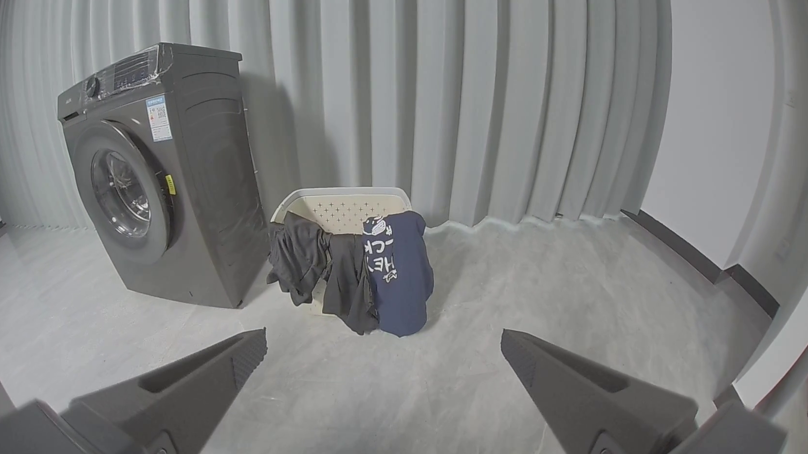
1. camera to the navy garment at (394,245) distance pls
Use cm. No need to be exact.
Estimated at 60 cm.
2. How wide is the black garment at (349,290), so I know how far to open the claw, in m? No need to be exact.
My estimate is 0.12 m.
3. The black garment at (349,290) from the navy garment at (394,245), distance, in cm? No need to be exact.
roughly 17 cm
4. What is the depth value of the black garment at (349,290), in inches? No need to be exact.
About 25 in from the camera.
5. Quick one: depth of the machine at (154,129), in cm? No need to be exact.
49 cm from the camera.
